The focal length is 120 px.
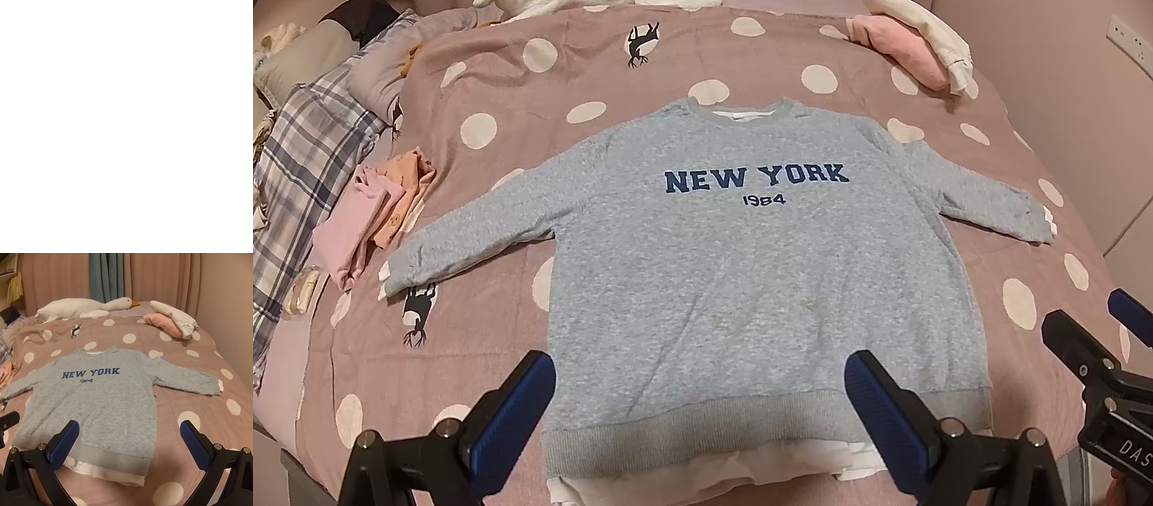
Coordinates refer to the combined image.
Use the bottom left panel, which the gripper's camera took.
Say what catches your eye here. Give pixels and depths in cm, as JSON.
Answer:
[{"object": "bed", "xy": [199, 405], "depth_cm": 30.2}]

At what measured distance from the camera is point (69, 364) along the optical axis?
1.537ft

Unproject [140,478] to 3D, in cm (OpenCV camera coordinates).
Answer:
(2.4, 18.6, 16.8)

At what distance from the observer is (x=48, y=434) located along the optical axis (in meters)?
0.23

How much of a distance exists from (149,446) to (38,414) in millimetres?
324

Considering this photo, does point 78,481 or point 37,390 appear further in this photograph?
point 37,390

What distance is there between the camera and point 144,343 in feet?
1.85

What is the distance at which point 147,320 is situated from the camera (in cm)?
59.9

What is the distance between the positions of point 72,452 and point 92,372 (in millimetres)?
284

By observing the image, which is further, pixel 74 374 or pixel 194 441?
pixel 74 374

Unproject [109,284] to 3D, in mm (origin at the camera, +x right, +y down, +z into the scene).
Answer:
(-199, -1042, 1003)

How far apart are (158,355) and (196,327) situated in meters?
0.38

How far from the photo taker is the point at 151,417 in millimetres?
279

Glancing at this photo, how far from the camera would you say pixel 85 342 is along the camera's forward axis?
0.60 metres

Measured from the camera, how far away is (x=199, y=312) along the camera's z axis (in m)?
1.13

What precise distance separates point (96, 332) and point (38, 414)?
49.6cm

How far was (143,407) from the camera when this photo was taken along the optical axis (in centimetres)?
30.2

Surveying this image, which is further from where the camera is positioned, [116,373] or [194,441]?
[116,373]
